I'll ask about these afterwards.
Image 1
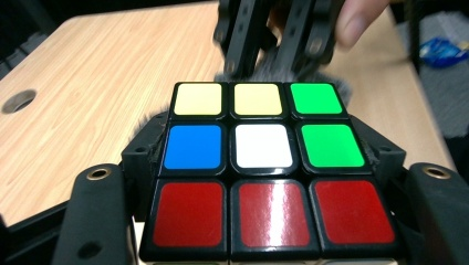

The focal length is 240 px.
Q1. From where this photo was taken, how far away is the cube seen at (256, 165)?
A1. 71 mm

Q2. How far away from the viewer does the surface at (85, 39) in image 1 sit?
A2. 441 mm

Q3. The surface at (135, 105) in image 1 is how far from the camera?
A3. 300 mm

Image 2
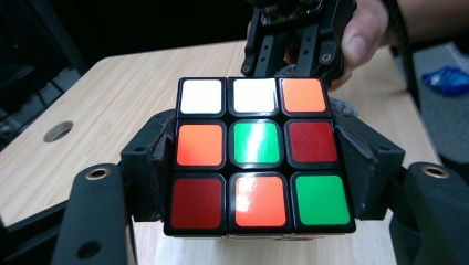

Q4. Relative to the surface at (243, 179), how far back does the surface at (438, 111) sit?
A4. 1114 mm

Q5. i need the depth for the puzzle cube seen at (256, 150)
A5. 87 mm

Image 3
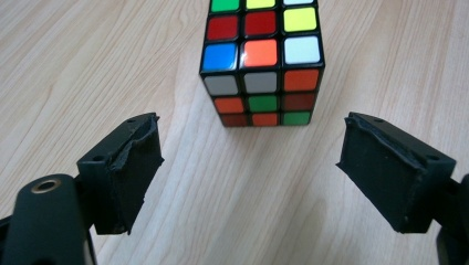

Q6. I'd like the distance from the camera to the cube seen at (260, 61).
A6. 108 mm

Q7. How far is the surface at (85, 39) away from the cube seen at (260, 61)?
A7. 195 mm

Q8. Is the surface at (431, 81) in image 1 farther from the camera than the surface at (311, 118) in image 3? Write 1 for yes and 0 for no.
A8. 1

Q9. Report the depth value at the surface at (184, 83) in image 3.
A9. 180 mm

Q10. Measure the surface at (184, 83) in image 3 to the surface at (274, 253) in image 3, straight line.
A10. 129 mm

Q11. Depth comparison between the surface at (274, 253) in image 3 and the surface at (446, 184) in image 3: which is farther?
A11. the surface at (274, 253) in image 3

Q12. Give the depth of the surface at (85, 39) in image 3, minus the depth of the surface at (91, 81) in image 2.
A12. -289 mm

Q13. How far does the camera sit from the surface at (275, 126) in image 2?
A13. 92 mm

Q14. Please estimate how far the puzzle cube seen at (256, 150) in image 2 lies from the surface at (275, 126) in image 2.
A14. 12 mm

